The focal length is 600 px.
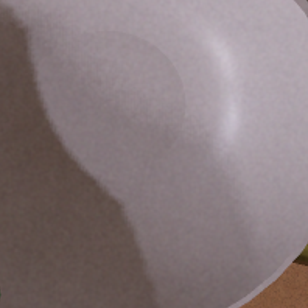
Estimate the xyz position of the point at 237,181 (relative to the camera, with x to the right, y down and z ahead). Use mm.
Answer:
(36, 12, 260)

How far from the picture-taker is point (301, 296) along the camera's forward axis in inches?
12.27

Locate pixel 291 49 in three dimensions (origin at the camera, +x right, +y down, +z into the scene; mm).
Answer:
(50, -38, 218)

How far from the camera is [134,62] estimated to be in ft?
0.805

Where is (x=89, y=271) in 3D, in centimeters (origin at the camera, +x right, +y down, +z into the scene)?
(-2.8, 5.1, 26.4)

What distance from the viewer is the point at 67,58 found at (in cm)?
24.1

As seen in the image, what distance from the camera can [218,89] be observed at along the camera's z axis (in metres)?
0.252

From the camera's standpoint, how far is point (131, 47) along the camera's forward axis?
9.54 inches

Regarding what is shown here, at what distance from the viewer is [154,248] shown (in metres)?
0.268

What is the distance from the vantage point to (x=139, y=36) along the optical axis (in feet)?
0.790

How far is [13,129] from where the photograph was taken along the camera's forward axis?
251 mm

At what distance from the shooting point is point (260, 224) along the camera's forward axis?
9.90 inches
